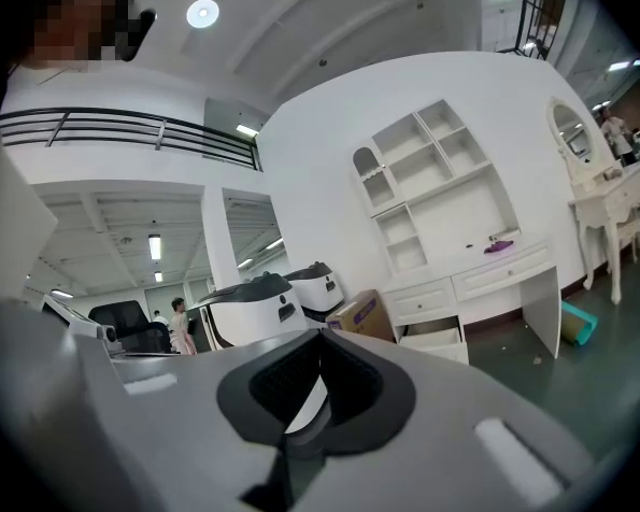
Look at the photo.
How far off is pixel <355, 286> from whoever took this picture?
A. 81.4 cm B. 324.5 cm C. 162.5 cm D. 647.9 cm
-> C.
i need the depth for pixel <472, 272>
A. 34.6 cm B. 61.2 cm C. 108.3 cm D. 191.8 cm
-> B.
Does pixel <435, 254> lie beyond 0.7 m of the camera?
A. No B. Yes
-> B.
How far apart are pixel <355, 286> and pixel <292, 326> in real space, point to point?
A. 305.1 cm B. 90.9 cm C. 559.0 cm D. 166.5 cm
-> B.
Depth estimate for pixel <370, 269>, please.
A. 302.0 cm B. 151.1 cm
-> B.
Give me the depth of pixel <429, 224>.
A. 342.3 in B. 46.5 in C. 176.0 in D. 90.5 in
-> B.
